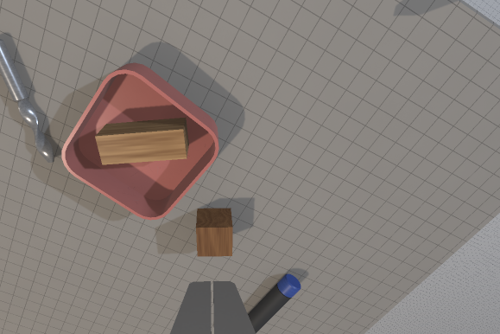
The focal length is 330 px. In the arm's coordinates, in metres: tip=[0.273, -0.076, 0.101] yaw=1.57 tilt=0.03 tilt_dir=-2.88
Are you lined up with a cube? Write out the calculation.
Cube: at (214, 232)
Spot straight below the gripper: (211, 128)
Error right in the image ≈ 0.002 m
Error up in the image ≈ -0.078 m
Image right, in the arm's axes = (cos(yaw), sin(yaw)) = (cos(1.57), sin(1.57)) = (0.001, 1.000)
Image up, in the arm's axes = (-sin(yaw), cos(yaw)) = (-1.000, 0.001)
Move = error right × image right + error up × image up = 0.002 × (0.001, 1.000) + (-0.078) × (-1.000, 0.001) = (0.078, 0.002) m
Goal = tip + move = (0.273, -0.076) + (0.078, 0.002) = (0.351, -0.074) m
Distance to move = √(0.078² + 0.002²) = 0.078 m
Lined up (within 0.02 m)? 0.078 ≥ 0.02, so no
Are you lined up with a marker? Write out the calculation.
Marker: at (274, 301)
Spot straight below the gripper: (211, 128)
Error right in the image ≈ 0.058 m
Error up in the image ≈ -0.168 m
Image right, in the arm's axes = (cos(yaw), sin(yaw)) = (cos(1.57), sin(1.57)) = (0.001, 1.000)
Image up, in the arm's axes = (-sin(yaw), cos(yaw)) = (-1.000, 0.001)
Move = error right × image right + error up × image up = 0.058 × (0.001, 1.000) + (-0.168) × (-1.000, 0.001) = (0.168, 0.058) m
Goal = tip + move = (0.273, -0.076) + (0.168, 0.058) = (0.441, -0.018) m
Distance to move = √(0.168² + 0.058²) = 0.178 m
Lined up (within 0.02 m)? 0.178 ≥ 0.02, so no
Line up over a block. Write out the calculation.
Block: at (143, 141)
Spot straight below the gripper: (211, 128)
Error right in the image ≈ -0.046 m
Error up in the image ≈ 0.000 m
Image right, in the arm's axes = (cos(yaw), sin(yaw)) = (cos(1.57), sin(1.57)) = (0.001, 1.000)
Image up, in the arm's axes = (-sin(yaw), cos(yaw)) = (-1.000, 0.001)
Move = error right × image right + error up × image up = -0.046 × (0.001, 1.000) + 0.000 × (-1.000, 0.001) = (0.000, -0.046) m
Goal = tip + move = (0.273, -0.076) + (0.000, -0.046) = (0.273, -0.122) m
Distance to move = √(0.000² + (-0.046)²) = 0.046 m
Lined up before the move (within 0.02 m)? 0.046 ≥ 0.02, so no
